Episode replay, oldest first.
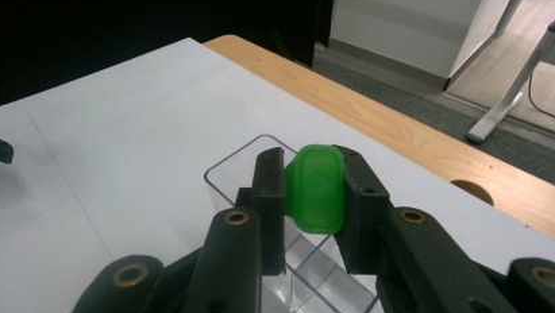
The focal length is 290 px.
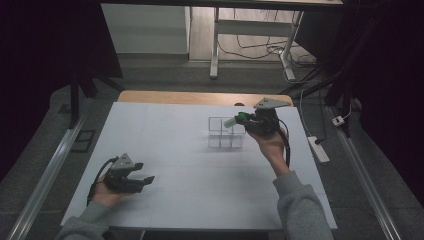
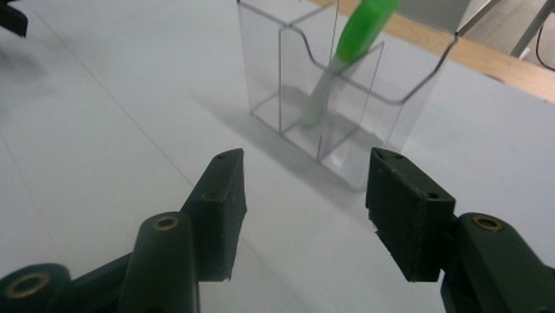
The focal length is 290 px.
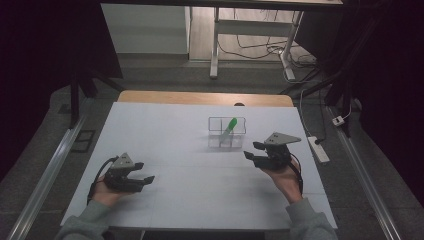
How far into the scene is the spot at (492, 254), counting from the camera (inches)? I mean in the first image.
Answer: about 10.1 inches
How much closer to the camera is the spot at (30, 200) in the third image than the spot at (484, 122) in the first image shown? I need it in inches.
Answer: 40.2 inches
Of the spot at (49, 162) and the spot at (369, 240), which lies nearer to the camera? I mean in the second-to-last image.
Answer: the spot at (369, 240)
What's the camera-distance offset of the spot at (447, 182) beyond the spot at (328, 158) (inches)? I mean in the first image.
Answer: about 8.8 inches
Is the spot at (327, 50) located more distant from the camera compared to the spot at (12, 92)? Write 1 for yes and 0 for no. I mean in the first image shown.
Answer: 1
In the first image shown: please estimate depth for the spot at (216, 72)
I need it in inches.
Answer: about 19.0 inches
